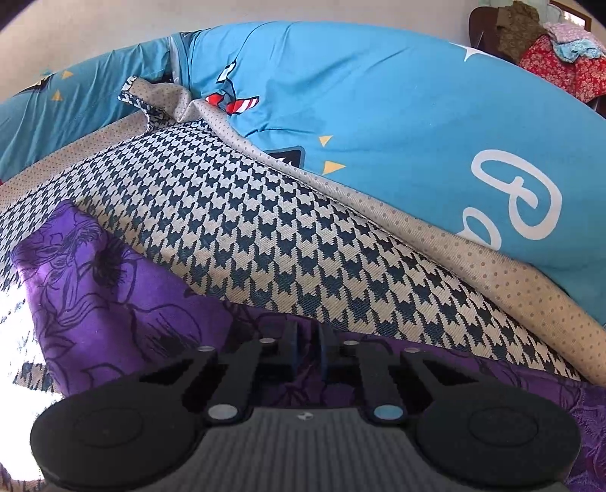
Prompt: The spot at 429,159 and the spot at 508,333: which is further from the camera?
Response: spot at 429,159

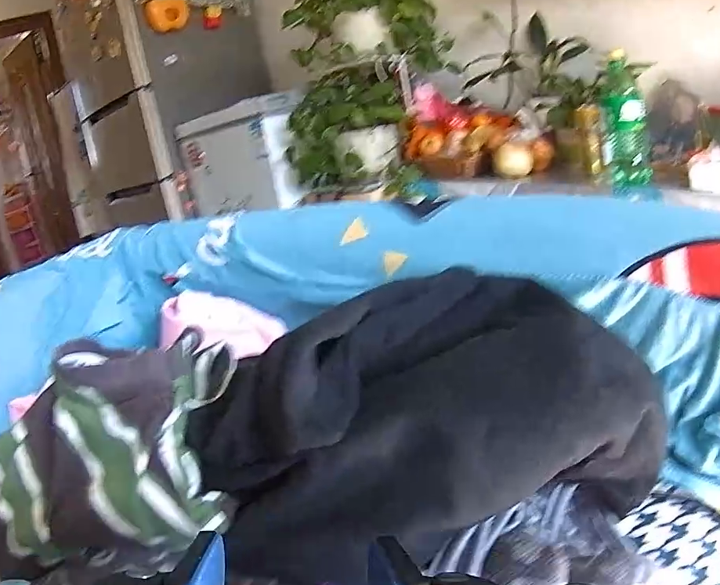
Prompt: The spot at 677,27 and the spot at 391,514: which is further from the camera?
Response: spot at 677,27

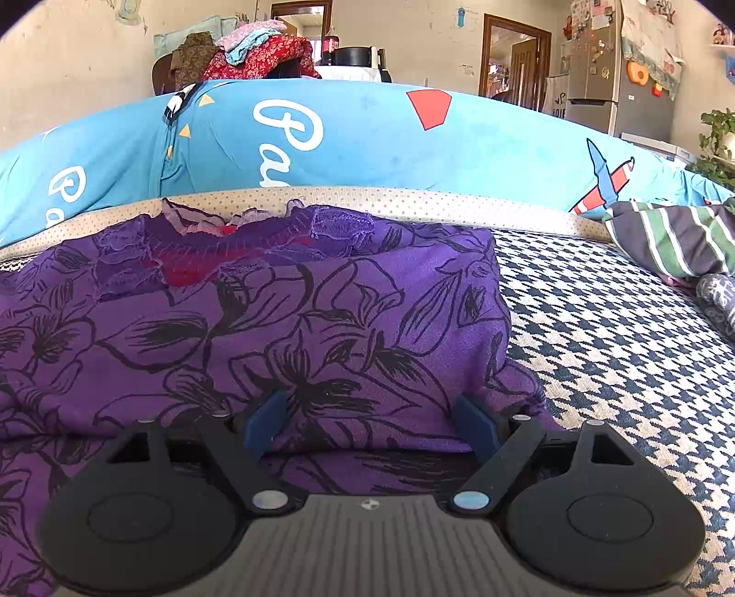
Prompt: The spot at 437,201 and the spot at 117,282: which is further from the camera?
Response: spot at 437,201

